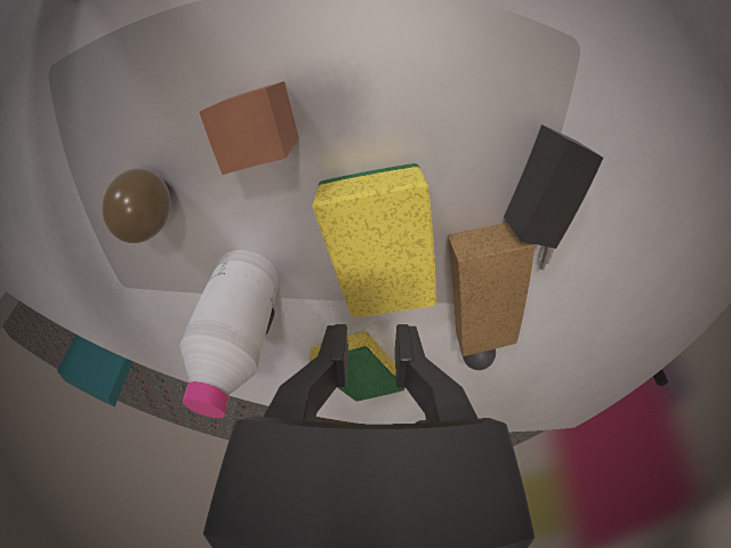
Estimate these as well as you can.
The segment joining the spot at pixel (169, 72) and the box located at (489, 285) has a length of 11 in.
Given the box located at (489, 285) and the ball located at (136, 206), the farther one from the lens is the box.
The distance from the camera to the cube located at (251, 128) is 5 in.
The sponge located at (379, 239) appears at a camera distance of 8 in.
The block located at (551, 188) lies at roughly 6 in from the camera.
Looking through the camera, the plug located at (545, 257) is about 9 in away.
